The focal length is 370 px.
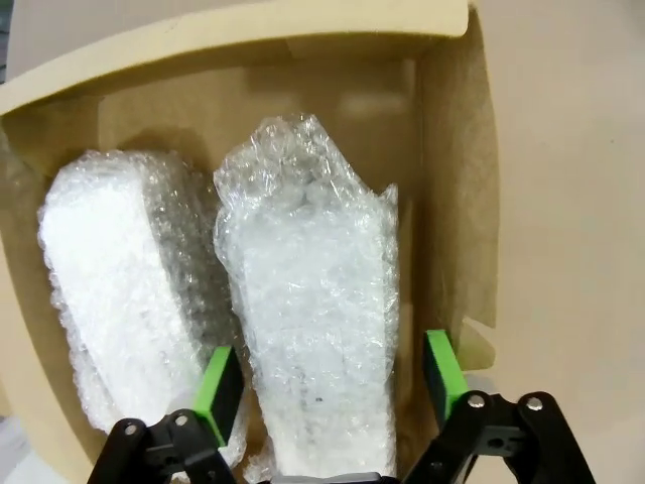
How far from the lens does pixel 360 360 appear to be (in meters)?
0.12

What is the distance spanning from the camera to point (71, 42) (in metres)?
0.16

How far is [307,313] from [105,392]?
100 mm

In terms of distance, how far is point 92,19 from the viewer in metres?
0.16

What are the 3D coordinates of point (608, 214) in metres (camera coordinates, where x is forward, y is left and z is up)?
(0.184, -0.179, 0.022)

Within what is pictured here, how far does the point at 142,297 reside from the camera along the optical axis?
0.12 m

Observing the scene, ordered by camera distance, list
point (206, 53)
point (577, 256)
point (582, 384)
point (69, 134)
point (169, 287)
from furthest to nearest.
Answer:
point (582, 384) → point (577, 256) → point (69, 134) → point (169, 287) → point (206, 53)

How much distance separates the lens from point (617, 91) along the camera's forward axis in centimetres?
16.0

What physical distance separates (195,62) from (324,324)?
103mm

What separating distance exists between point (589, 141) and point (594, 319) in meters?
0.12

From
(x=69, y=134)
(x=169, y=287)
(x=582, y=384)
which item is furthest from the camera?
(x=582, y=384)

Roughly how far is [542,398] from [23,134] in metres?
0.23

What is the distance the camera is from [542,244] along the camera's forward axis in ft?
0.63

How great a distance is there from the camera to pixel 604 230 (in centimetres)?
18.7

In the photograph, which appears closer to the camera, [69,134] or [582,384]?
[69,134]

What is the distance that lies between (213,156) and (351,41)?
0.10 metres

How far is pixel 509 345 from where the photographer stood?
0.21 meters

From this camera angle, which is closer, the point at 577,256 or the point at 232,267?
the point at 232,267

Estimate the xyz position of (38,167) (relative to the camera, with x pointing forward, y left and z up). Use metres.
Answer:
(0.130, 0.134, 0.038)

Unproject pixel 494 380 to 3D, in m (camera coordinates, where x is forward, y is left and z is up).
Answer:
(0.222, -0.115, -0.090)

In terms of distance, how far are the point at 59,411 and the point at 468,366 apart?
19.2 cm

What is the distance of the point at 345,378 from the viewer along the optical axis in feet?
0.38

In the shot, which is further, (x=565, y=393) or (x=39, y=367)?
(x=565, y=393)
